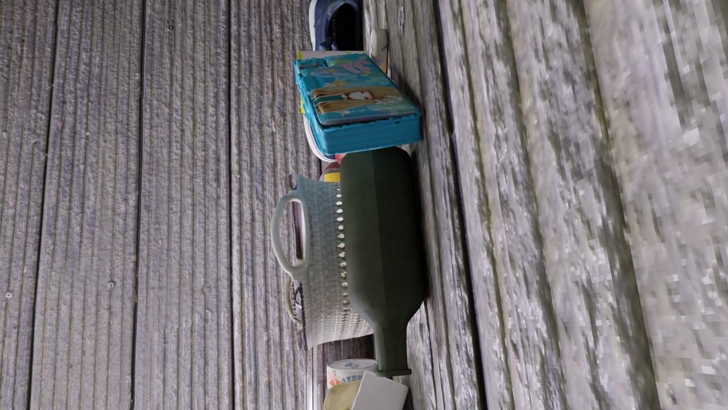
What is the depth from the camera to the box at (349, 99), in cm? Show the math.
Edges: (310, 128), (420, 110)
True size across the view ≈ 11.4 cm
Apparent size = √((420 - 310)² + (128 - 110)²) = 111 px
Focal length ≈ 520 px
Distance from the camera = focal length · true size / apparent size = 520 · 11.4 / 111 = 53.4 cm
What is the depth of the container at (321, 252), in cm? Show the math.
Edges: (297, 175), (334, 341)
True size across the view ≈ 20.9 cm
Apparent size = √((334 - 297)² + (341 - 175)²) = 170 px
Distance from the camera = focal length · true size / apparent size = 520 · 20.9 / 170 = 63.9 cm
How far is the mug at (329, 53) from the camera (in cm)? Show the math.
Edges: (301, 113), (367, 52)
True size across the view ≈ 12.2 cm
Apparent size = √((367 - 301)² + (113 - 52)²) = 90 px
Distance from the camera = focal length · true size / apparent size = 520 · 12.2 / 90 = 70.5 cm
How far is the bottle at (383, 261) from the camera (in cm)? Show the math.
Edges: (377, 149), (393, 376)
True size across the view ≈ 21.1 cm
Apparent size = √((393 - 377)² + (376 - 149)²) = 228 px
Distance from the camera = focal length · true size / apparent size = 520 · 21.1 / 228 = 48.1 cm
